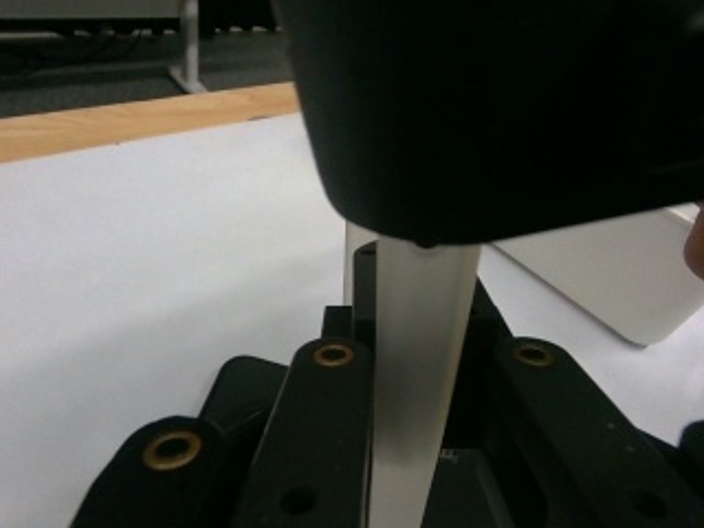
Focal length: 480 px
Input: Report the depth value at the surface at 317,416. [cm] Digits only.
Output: 6.1
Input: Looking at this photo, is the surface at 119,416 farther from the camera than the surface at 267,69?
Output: nope
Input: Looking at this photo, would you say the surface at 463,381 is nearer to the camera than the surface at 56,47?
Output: yep
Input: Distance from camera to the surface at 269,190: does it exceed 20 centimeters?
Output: yep
